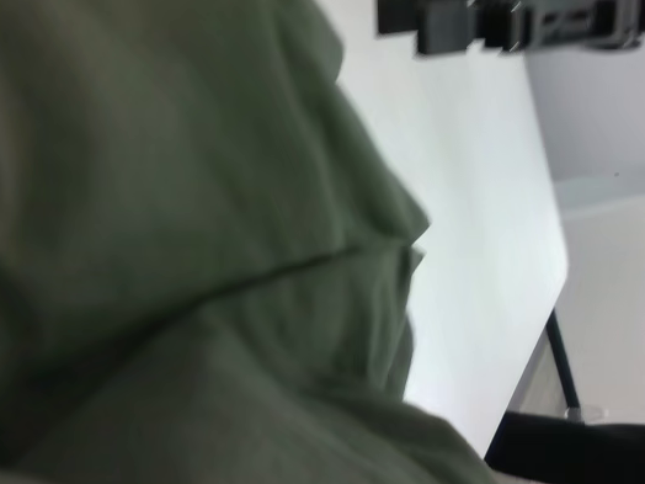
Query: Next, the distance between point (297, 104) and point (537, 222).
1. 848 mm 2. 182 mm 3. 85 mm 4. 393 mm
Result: 4
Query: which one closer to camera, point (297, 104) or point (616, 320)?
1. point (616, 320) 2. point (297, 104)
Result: 2
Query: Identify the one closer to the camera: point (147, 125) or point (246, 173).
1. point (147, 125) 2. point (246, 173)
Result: 1
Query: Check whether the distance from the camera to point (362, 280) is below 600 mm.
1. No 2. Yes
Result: 2
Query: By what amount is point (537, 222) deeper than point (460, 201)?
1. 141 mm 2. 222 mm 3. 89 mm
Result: 1
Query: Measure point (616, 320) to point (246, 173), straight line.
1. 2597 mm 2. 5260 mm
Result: 1
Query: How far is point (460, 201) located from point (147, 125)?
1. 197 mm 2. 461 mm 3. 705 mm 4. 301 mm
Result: 4
